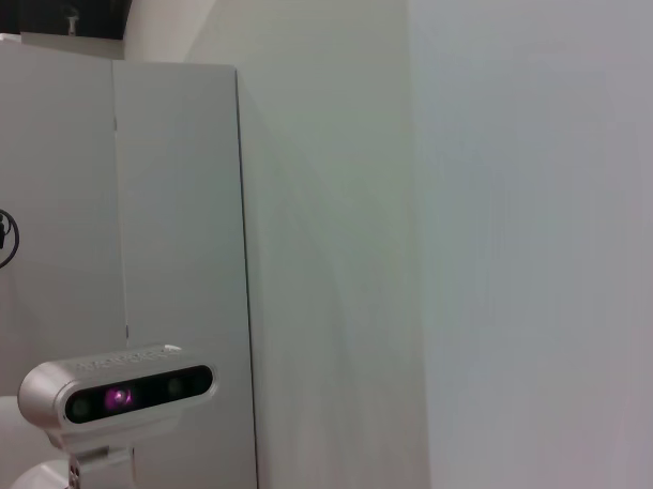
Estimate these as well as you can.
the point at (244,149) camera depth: 204 cm.
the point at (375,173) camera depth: 120 cm.
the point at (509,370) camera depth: 66 cm.
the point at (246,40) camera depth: 196 cm.
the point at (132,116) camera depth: 203 cm.
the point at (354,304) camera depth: 130 cm.
